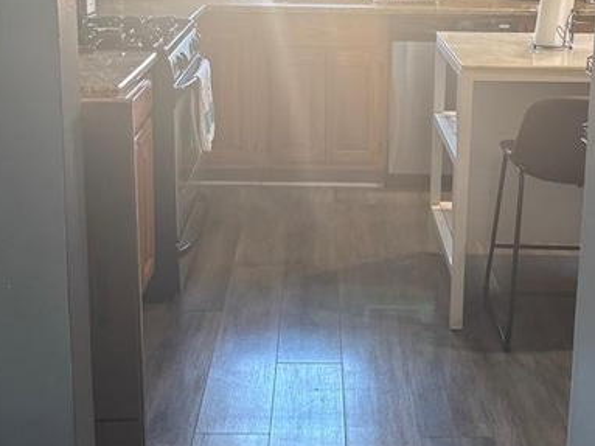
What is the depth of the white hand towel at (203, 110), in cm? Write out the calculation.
Edges: (202, 57), (209, 152)
Physical span ≈ 38.3 cm
Span in the image = √((209 - 202)² + (152 - 57)²) = 95 px
Focal length ≈ 960 px
Distance from the camera = focal length · physical span / span in the image = 960 · 38.3 / 95 = 387.0 cm
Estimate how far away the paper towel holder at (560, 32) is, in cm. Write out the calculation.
Edges: (533, 32), (574, 32)
Physical span ≈ 14.7 cm
Span in the image = 574 - 533 = 41 px
Distance from the camera = focal length · physical span / span in the image = 960 · 14.7 / 41 = 344.2 cm
